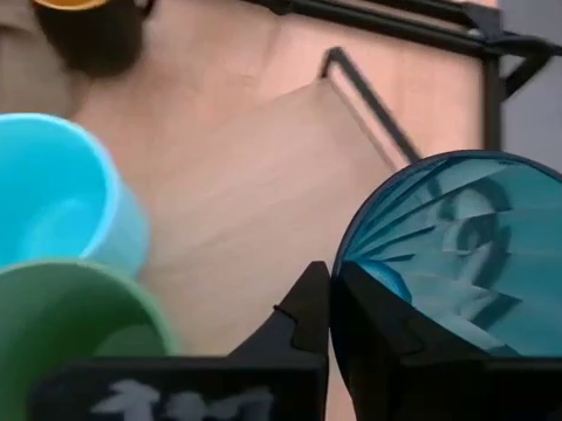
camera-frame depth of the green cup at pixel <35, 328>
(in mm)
166 millimetres
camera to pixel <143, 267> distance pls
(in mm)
256 millimetres
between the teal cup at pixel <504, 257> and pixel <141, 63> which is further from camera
Pixel <141, 63>
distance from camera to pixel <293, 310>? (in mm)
74 millimetres
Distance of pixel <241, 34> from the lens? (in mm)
515 millimetres
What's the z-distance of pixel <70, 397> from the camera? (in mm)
37 millimetres
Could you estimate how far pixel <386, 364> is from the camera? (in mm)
62 millimetres
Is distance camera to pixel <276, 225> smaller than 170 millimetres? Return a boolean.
False
